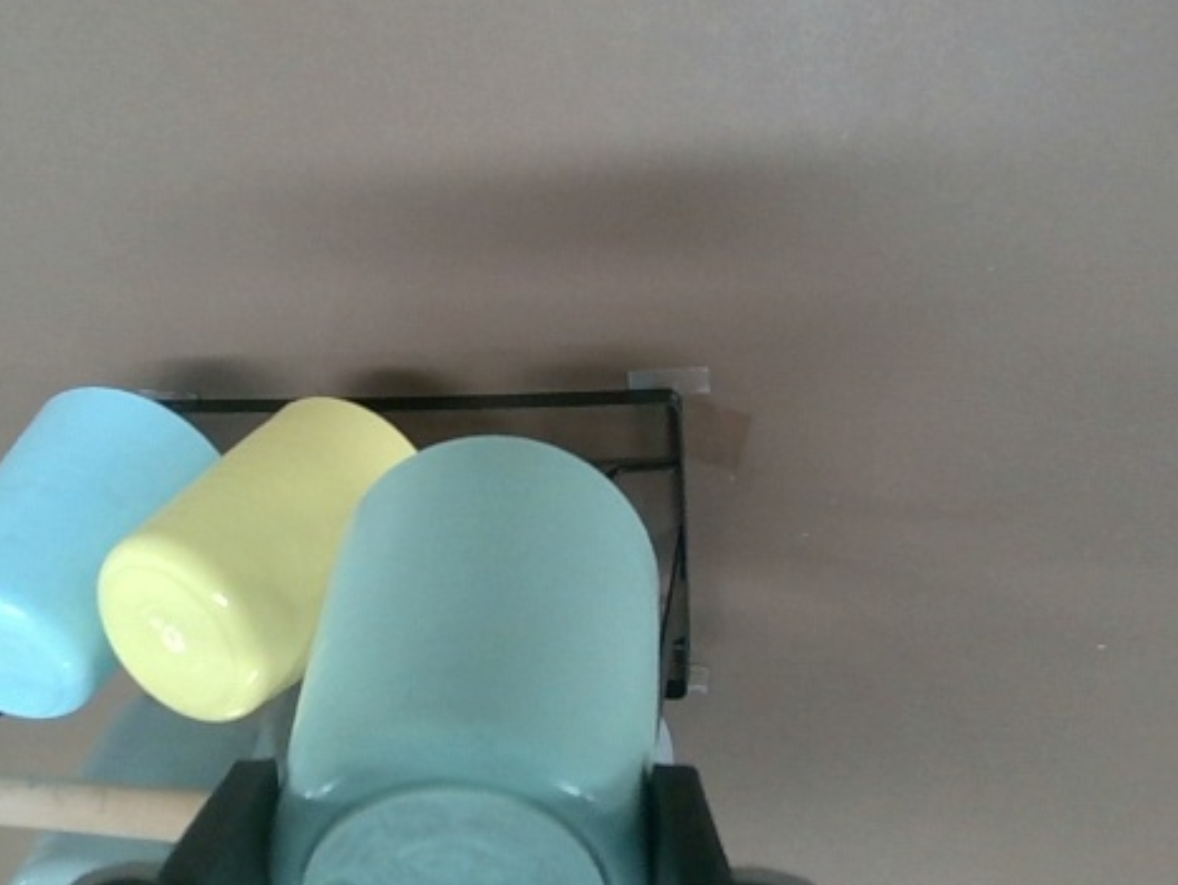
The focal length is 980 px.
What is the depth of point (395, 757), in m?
0.129
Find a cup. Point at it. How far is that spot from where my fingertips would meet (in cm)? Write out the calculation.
Where the fingertips would meet: pixel (470, 812), depth: about 16.4 cm
Cup: pixel (468, 681), depth: about 13.9 cm
Forward = object depth - fingertip depth = 13.9 - 16.4 = -2.5 cm
Right of the fingertips: about 0.1 cm
Down from the fingertips: about -2.8 cm
Total distance = sqrt(forward^2 + right^2 + down^2) = sqrt((-2.5)^2 + 0.1^2 + (-2.8)^2) = 3.8 cm
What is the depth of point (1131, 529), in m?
0.356
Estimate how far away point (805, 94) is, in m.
0.322
